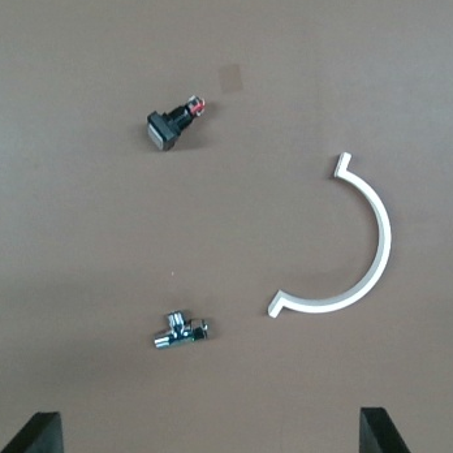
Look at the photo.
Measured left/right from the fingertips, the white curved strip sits 0.086 metres right.
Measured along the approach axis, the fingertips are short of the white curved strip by 0.388 metres.
